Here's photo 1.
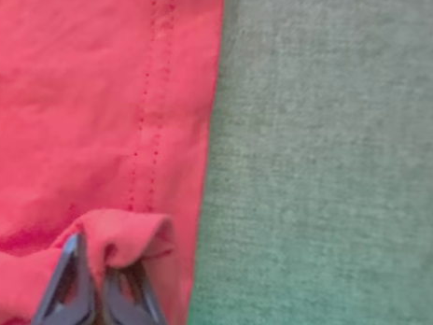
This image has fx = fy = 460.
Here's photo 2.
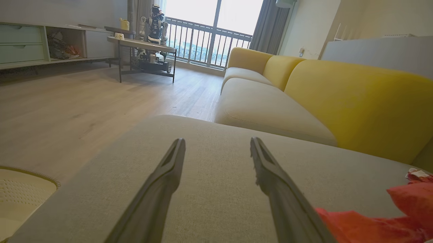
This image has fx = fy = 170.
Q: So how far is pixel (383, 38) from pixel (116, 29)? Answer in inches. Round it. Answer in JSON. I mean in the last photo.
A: {"estimate_in": 115}
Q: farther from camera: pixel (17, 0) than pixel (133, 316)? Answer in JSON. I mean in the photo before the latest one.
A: {"estimate": true}
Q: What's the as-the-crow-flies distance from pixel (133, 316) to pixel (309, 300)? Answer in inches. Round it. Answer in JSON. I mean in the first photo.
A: {"estimate_in": 2}
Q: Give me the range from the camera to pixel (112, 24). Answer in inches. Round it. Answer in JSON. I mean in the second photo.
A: {"estimate_in": 99}
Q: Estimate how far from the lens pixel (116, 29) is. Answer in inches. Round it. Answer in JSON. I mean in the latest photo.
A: {"estimate_in": 91}
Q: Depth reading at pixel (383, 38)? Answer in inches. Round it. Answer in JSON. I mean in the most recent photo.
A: {"estimate_in": 38}
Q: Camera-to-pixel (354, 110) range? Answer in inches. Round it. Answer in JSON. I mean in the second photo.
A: {"estimate_in": 28}
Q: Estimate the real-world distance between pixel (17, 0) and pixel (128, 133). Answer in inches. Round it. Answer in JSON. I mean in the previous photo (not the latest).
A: {"estimate_in": 2}
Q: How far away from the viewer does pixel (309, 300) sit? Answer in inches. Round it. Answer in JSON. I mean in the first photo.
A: {"estimate_in": 5}
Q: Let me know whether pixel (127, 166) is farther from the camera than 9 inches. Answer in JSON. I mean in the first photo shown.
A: {"estimate": false}
